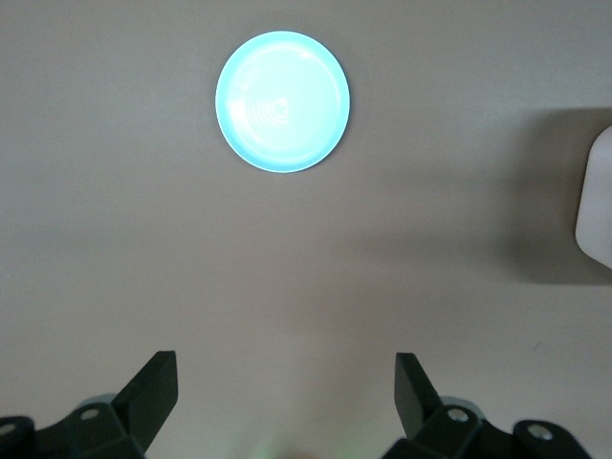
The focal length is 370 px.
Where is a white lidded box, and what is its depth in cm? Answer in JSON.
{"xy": [597, 210], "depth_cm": 48.4}
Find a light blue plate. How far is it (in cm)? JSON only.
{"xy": [282, 99], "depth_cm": 52.1}
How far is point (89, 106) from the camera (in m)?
0.541
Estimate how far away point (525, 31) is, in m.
0.484
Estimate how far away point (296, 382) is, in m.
0.640
